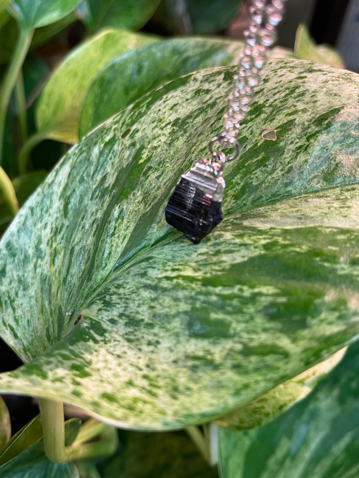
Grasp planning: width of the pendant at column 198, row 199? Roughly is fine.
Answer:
1 centimeter
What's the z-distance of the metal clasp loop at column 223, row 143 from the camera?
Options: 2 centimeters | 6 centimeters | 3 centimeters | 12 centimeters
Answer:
12 centimeters
